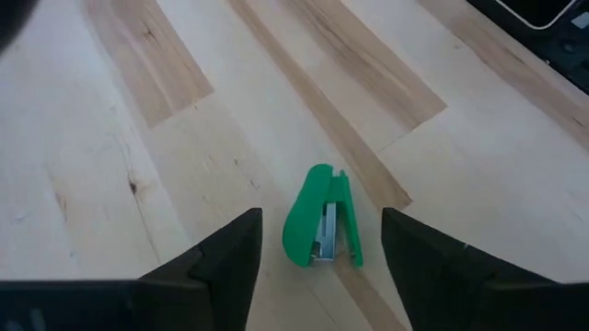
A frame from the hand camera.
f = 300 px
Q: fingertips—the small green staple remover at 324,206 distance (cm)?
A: Something like 0.5 cm.
